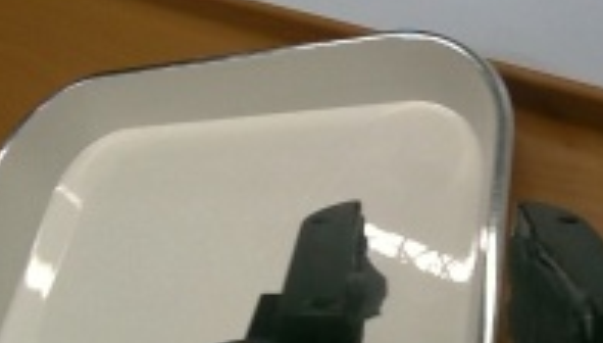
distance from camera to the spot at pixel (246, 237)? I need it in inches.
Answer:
Its depth is about 6.8 inches.
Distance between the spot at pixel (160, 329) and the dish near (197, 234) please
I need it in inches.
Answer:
Around 1.0 inches, point to point.
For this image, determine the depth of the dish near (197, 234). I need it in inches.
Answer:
The dish near (197, 234) sits about 7.1 inches away.
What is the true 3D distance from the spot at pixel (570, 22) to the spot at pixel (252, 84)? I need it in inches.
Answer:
About 3.4 inches.
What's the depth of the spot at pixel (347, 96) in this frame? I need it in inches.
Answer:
Close to 7.0 inches.
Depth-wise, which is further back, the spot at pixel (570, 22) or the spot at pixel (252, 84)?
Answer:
That would be the spot at pixel (252, 84).
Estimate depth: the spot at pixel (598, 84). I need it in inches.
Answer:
It's 5.8 inches away.
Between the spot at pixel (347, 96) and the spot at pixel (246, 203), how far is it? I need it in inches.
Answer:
Estimated: 1.5 inches.
